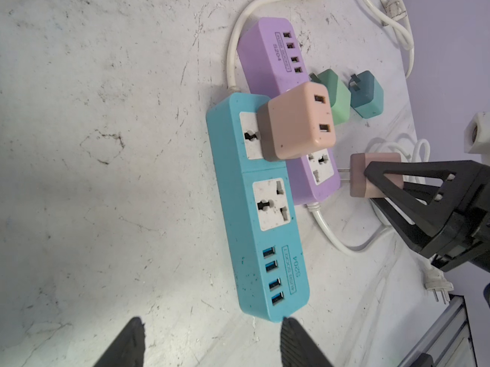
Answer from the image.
Measuring in pixels up from the bottom edge of the photo, is the mint-green cube-shaped plastic plug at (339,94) at a lesser height than the blue power strip? -> no
If I tell someone to run a cable straight from the camera to one object, which needs less cable, the blue power strip or the mint-green cube-shaped plastic plug? -> the blue power strip
Suppose the wrist-camera picture is spun 180 degrees. Of the mint-green cube-shaped plastic plug or the blue power strip, which ends up closer to the image's bottom? -> the mint-green cube-shaped plastic plug
If a tape measure were stretched from the mint-green cube-shaped plastic plug to the blue power strip, which way would it unroll in the image, left or right? -> left
If the photo is flipped horizontally, on which side of the blue power strip would the mint-green cube-shaped plastic plug appear: right or left? -> left
